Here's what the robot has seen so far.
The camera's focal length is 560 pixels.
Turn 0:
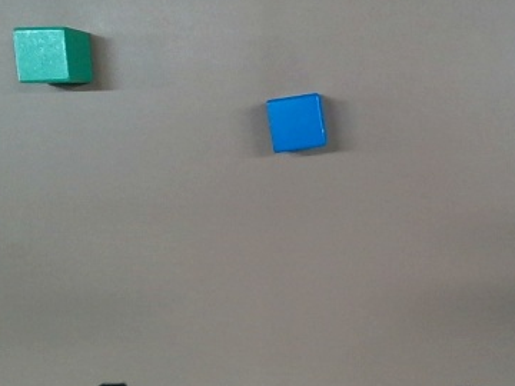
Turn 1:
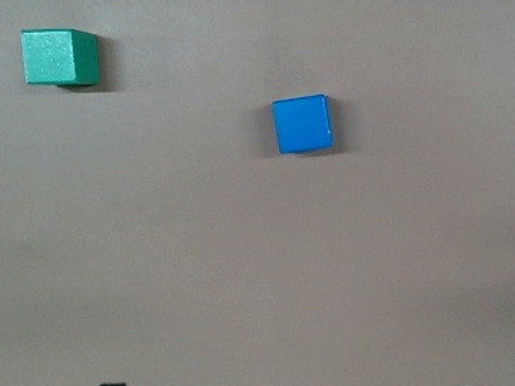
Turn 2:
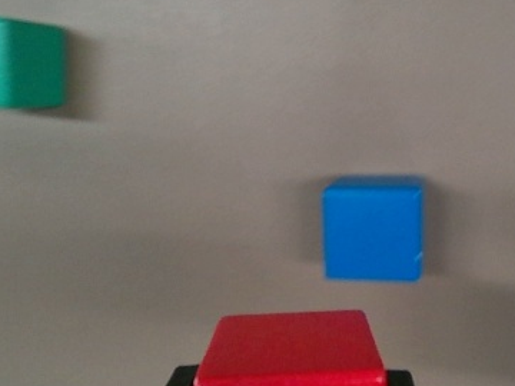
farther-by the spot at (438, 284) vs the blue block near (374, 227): 4.1 cm
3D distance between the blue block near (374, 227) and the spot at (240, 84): 12.1 cm
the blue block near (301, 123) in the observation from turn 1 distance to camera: 51.6 cm
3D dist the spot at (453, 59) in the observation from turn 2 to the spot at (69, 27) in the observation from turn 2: 23.5 cm
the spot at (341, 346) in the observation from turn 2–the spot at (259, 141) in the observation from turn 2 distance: 19.8 cm
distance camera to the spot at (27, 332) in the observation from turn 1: 64.8 cm
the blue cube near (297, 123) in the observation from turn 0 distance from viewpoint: 51.6 cm
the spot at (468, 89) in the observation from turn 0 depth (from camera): 53.2 cm
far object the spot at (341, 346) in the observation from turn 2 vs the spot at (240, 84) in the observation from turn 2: the spot at (240, 84) in the observation from turn 2
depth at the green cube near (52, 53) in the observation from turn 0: 54.1 cm
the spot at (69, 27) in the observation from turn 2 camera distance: 36.2 cm
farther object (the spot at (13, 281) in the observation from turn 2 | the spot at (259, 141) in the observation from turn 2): the spot at (13, 281) in the observation from turn 2
